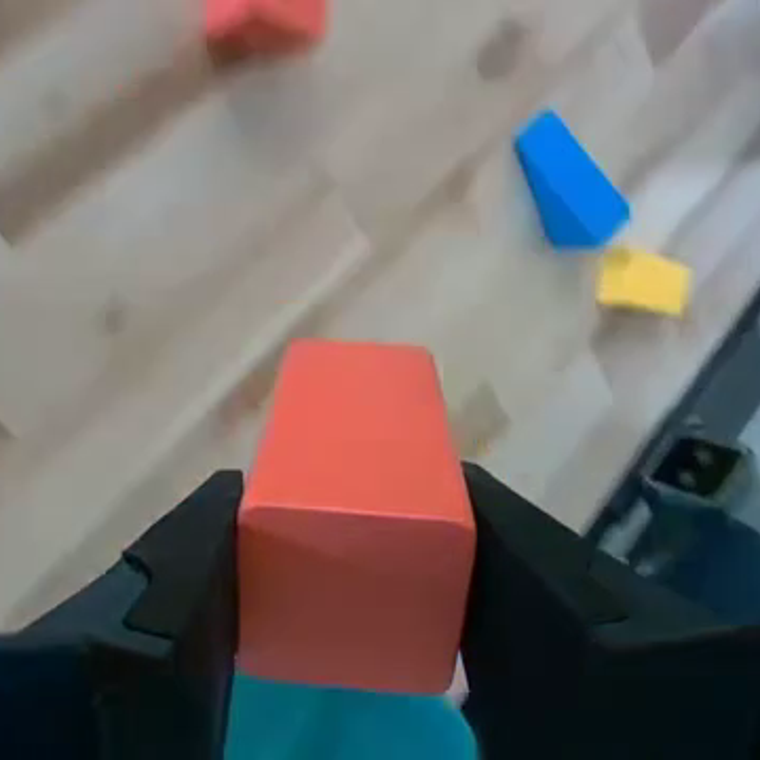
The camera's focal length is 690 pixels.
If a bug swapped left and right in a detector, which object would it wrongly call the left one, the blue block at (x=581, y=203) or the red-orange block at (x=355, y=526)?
The blue block
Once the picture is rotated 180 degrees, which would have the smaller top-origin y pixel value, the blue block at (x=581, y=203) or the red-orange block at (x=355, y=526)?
The red-orange block
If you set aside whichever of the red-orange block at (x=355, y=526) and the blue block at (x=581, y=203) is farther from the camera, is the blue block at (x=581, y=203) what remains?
No
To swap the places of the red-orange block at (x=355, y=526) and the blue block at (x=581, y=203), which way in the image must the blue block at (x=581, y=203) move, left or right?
Left
